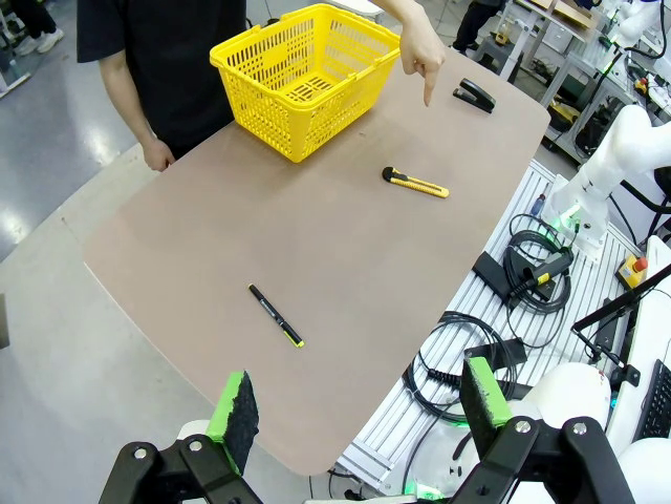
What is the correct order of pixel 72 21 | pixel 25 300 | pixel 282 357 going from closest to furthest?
pixel 282 357
pixel 25 300
pixel 72 21

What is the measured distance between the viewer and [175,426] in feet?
4.15

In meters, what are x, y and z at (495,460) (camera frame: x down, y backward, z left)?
(0.049, -0.076, -0.039)

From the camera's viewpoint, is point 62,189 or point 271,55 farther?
point 62,189

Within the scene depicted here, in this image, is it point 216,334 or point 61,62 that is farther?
point 61,62

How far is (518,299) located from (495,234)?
0.18m

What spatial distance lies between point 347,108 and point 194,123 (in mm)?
419

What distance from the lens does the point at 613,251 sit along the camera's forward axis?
96.4 cm

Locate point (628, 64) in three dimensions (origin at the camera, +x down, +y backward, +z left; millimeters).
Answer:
(-1199, -1641, -1861)

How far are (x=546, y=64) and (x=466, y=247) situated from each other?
3.01 metres

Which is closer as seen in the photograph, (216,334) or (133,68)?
(216,334)

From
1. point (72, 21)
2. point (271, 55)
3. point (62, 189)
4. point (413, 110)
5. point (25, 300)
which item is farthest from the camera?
point (72, 21)

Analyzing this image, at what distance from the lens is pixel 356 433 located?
536mm

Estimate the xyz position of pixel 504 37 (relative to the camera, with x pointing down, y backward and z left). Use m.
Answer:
(-1.659, -2.359, -1.308)

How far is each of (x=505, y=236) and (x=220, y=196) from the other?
71.0 cm

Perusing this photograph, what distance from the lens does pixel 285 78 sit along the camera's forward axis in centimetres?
83.7

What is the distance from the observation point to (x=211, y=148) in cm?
75.5

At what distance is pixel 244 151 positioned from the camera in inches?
29.90

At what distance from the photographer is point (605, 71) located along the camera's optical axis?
1551mm

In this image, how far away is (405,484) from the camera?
0.61 metres

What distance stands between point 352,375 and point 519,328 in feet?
1.54

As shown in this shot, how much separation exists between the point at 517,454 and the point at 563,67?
97.69 inches

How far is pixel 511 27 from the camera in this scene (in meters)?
2.44
